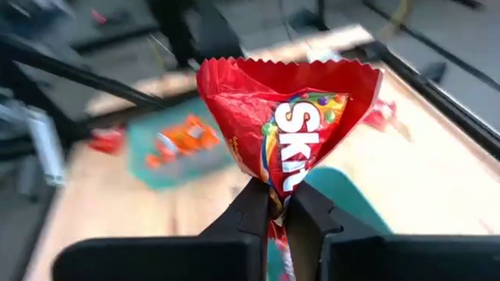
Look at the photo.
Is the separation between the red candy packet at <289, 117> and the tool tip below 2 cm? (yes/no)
No.
